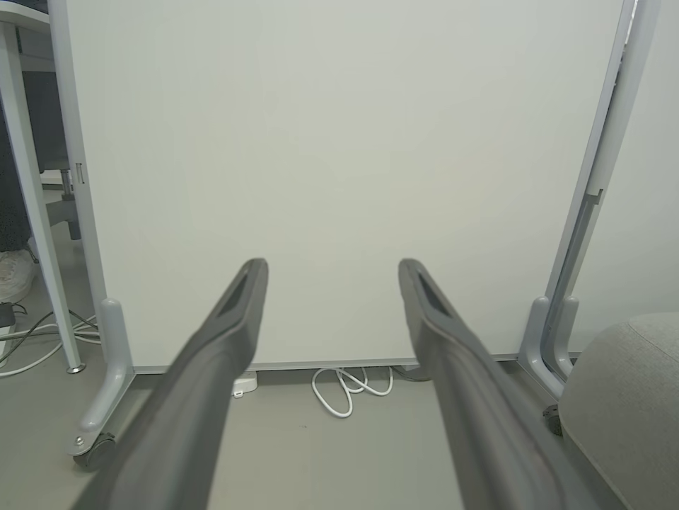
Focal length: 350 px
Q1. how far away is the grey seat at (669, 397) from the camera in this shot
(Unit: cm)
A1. 43.9 cm.

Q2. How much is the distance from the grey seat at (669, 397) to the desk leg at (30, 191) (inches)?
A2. 46.1 in.

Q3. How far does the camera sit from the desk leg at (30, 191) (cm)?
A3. 71.5 cm.

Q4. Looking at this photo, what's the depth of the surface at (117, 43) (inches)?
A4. 21.1 in.

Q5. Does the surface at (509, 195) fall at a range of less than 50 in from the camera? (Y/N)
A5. Y.

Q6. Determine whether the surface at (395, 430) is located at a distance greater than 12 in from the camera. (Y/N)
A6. Y.

